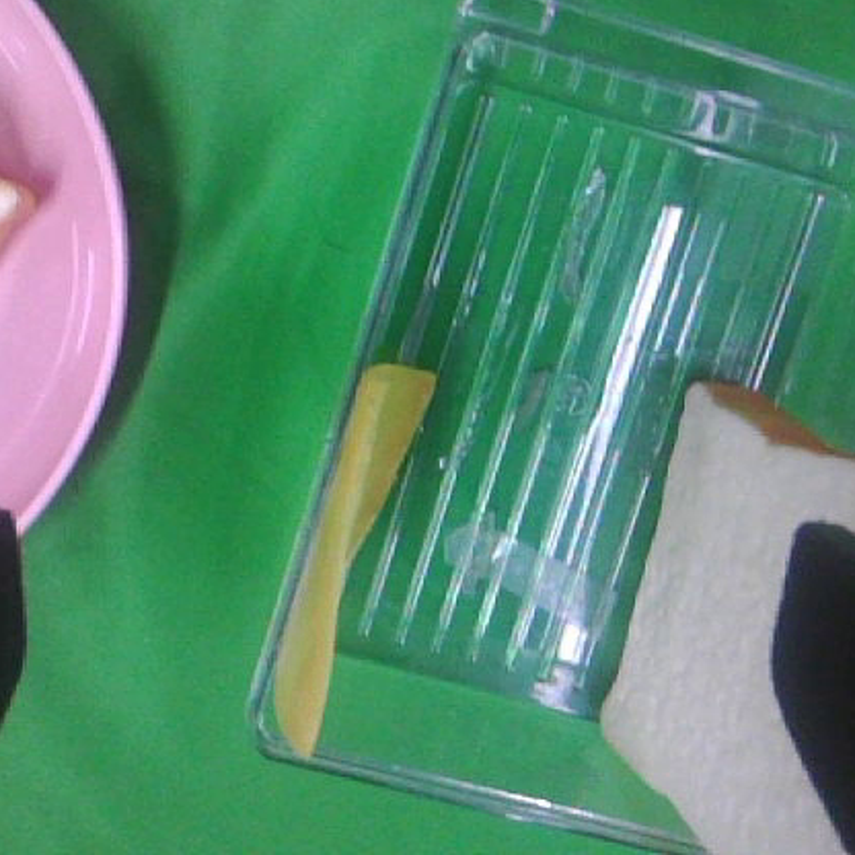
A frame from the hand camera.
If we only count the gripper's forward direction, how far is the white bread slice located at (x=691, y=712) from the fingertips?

Roughly 4.1 inches ahead of the tips.

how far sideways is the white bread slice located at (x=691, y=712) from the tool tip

Estimate: 2.9 inches to the right.

